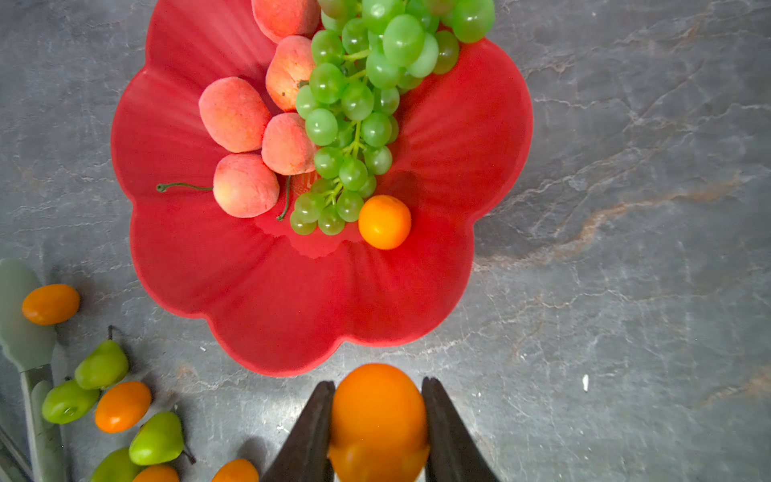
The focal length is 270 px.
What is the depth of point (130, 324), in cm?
23.8
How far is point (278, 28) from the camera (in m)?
0.17
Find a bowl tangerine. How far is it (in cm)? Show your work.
Pixel: (384, 222)
Opposite edges: (372, 246), (396, 198)
Size in pixels = √((396 − 372)² + (246 − 198)²) = 54 px
True size ≈ 3.1 cm
Distance from the camera = focal length × true size ÷ size in pixels = 270 × 3.1 ÷ 54 = 15.5 cm
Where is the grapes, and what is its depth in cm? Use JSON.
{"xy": [355, 103], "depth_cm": 15.1}
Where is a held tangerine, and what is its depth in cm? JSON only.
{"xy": [379, 417], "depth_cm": 7.4}
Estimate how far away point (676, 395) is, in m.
0.15
